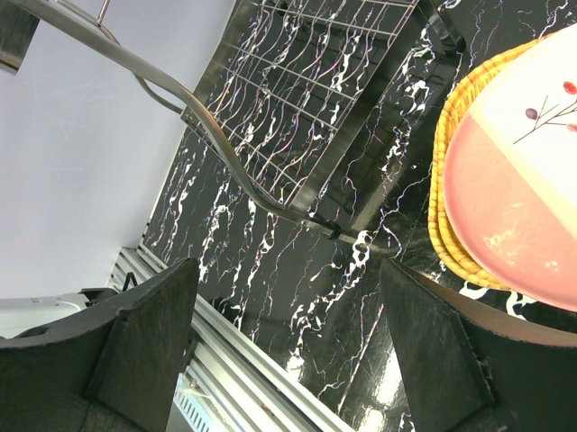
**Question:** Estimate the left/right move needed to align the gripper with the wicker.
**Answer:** 13.2 cm to the right

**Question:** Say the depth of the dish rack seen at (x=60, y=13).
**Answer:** 19.3 cm

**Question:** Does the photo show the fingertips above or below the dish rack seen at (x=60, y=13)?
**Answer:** Below

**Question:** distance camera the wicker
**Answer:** 29.3 cm

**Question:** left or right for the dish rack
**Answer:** Left

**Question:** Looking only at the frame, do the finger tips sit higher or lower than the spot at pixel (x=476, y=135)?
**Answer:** Lower

